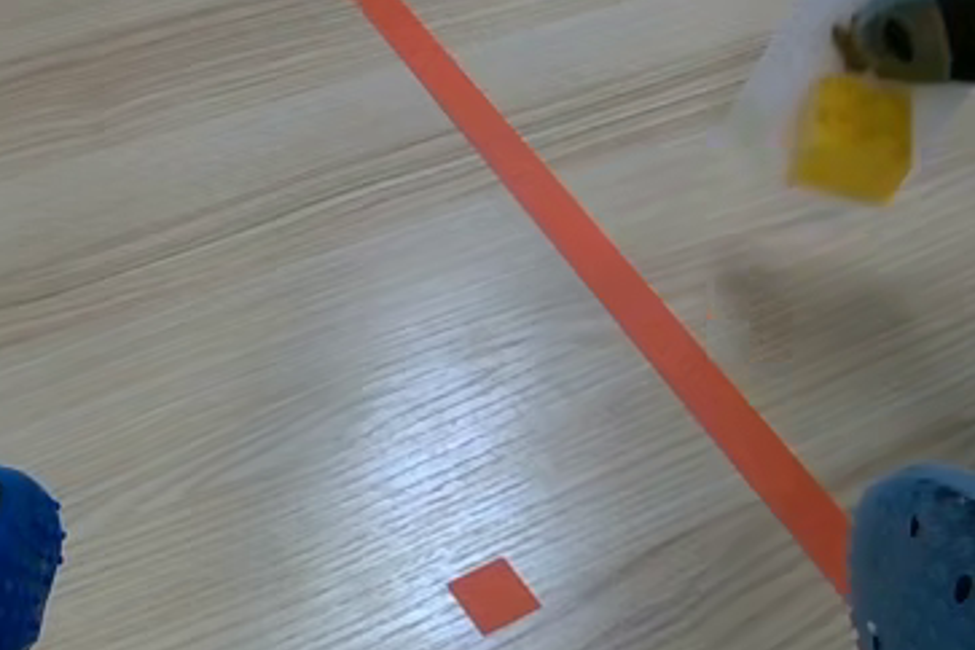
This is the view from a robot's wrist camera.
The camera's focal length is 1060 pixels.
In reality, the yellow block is 3.5 centimetres wide.
